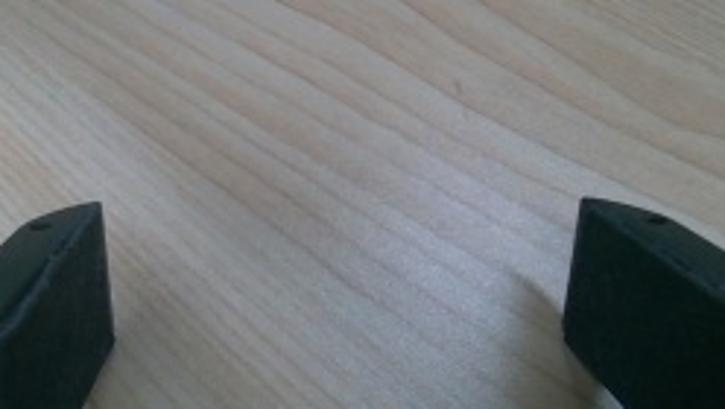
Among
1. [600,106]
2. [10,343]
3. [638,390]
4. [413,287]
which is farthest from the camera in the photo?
[600,106]

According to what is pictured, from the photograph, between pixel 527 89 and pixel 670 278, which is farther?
pixel 527 89

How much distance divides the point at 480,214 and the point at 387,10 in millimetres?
52

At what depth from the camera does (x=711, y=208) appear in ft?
0.404

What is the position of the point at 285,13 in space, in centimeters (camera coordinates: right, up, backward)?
(-1.7, 4.2, -13.6)

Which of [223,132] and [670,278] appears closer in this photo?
[670,278]

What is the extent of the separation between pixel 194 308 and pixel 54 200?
3.4 centimetres

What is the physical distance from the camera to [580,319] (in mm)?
95

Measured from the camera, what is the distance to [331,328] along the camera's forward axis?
10.4 cm

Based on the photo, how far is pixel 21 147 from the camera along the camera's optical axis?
0.114 meters

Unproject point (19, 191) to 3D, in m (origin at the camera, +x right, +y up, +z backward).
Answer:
(-0.063, 0.002, -0.109)

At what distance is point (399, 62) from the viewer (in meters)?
0.133

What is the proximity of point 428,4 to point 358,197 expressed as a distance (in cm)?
5.2

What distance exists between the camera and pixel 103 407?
9.4cm

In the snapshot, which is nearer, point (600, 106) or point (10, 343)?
point (10, 343)

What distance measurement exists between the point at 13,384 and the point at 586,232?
7.1cm

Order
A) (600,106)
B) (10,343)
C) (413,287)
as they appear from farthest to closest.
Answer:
1. (600,106)
2. (413,287)
3. (10,343)

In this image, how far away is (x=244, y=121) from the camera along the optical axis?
12.2 centimetres

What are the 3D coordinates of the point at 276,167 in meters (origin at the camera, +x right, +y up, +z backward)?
(-0.016, 0.007, -0.117)

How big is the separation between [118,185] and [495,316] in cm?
7.0

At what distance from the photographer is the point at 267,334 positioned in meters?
0.102

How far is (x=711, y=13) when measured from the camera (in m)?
0.148

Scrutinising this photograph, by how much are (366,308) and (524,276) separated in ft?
0.091
